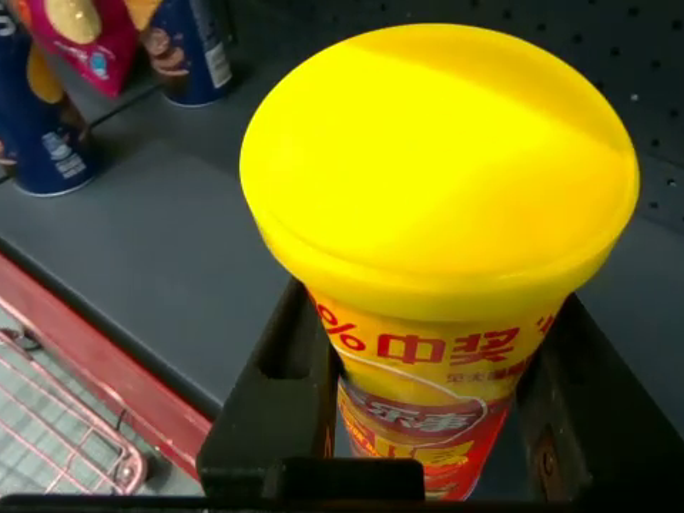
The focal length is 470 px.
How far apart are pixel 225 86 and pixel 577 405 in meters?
0.417

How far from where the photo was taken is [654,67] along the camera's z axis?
0.271 meters

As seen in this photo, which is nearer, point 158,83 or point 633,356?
point 633,356

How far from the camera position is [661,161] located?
0.303 m

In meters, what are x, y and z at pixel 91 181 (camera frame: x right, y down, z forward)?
(-0.190, -0.057, 0.376)

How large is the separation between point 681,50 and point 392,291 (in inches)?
11.84

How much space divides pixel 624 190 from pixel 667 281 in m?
0.308

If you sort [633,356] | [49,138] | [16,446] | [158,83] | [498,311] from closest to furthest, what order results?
[498,311] → [633,356] → [49,138] → [158,83] → [16,446]

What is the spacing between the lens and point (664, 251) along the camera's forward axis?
1.058ft

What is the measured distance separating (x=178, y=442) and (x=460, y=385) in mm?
249

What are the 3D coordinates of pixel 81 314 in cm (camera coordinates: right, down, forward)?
(-16.4, 3.7, 31.2)

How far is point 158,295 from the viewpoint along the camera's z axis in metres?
0.311

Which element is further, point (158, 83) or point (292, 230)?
point (158, 83)

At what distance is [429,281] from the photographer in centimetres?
5.9

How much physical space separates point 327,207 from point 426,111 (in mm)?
25

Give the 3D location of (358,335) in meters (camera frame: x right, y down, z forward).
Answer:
(0.003, 0.013, 0.074)

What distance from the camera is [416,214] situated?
0.213ft

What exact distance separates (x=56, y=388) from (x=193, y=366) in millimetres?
1095

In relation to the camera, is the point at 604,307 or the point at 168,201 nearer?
the point at 604,307

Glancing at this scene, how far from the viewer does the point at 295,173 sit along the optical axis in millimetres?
71

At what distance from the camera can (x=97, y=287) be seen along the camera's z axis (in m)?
0.316

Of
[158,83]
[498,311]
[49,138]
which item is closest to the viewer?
[498,311]

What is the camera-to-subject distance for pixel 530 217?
63mm
